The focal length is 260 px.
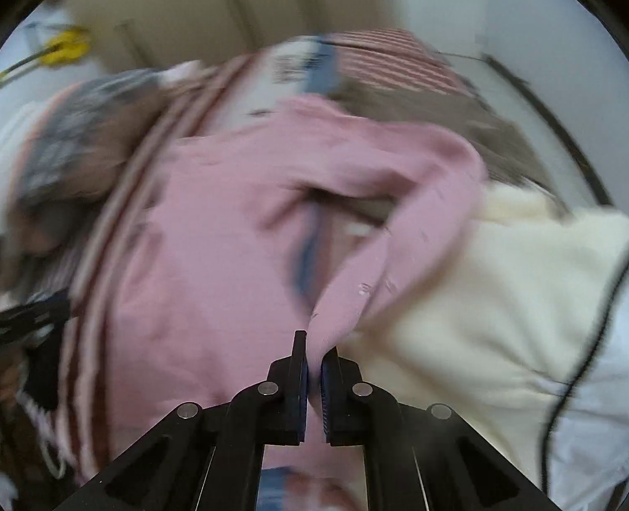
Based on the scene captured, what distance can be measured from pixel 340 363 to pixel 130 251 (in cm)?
40.8

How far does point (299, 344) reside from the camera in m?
0.103

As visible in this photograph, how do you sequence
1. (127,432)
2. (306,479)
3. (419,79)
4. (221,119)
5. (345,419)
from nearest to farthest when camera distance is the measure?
(345,419) < (306,479) < (127,432) < (419,79) < (221,119)

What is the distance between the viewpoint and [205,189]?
379mm

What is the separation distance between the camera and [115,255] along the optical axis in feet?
1.262

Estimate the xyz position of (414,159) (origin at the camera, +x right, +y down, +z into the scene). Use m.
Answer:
(0.096, -0.094, 0.221)

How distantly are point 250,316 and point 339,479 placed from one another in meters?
0.182

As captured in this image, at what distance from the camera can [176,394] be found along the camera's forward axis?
237mm

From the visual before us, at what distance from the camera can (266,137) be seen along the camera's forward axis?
39.5 centimetres

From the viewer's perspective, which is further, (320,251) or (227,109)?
(227,109)

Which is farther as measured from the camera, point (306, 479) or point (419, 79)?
point (419, 79)

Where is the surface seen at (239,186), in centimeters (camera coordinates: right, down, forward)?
(-10.8, -10.1, 35.4)

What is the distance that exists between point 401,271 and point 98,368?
456 mm

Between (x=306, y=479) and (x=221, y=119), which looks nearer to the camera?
(x=306, y=479)

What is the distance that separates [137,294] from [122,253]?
0.141m

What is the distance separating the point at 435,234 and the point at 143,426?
0.379 meters

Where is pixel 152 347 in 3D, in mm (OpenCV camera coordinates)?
(-198, 109, 252)

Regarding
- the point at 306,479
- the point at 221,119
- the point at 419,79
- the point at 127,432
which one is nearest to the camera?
the point at 306,479

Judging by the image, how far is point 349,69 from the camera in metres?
0.509

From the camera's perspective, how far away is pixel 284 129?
37.5 cm

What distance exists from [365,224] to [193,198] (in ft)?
0.896

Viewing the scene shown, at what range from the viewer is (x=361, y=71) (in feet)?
1.615

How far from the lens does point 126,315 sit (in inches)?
10.89
